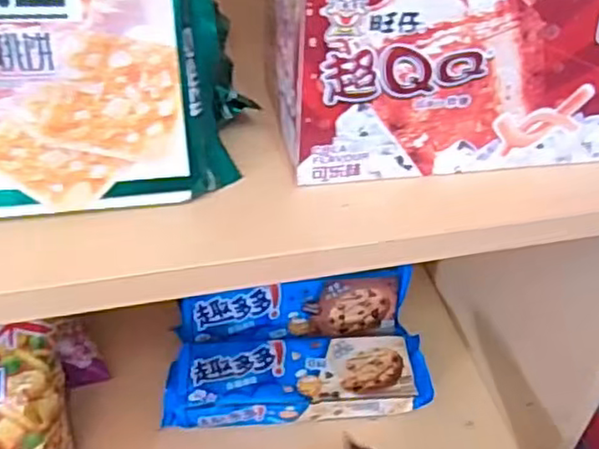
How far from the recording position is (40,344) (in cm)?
50.6

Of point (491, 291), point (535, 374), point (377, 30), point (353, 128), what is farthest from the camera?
point (491, 291)

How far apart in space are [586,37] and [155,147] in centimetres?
20.7

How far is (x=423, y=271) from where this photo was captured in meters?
0.720

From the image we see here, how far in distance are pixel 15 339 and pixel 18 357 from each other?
1.4cm

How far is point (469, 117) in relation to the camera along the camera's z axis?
312mm

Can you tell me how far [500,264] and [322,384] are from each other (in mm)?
190

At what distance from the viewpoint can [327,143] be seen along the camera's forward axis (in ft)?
1.011

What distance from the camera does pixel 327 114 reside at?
29.7 centimetres

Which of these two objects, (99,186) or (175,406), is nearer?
(99,186)

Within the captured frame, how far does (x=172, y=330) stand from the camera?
0.630m

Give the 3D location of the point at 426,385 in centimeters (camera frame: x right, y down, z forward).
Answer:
(11.4, 14.3, 56.7)

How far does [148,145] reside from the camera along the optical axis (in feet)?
0.966

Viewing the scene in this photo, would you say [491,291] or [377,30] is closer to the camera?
[377,30]

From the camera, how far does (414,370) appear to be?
22.88 inches

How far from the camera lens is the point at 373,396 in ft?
1.830

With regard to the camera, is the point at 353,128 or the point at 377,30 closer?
the point at 377,30

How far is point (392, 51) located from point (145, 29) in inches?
4.07

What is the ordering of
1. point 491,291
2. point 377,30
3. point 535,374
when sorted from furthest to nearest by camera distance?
point 491,291
point 535,374
point 377,30

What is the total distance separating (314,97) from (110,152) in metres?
0.092

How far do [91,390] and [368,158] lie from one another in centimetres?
39.0

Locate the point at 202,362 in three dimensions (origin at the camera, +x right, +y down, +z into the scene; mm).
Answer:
(-81, 119, 574)

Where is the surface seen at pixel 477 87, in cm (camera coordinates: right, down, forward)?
(8.5, -6.6, 30.0)
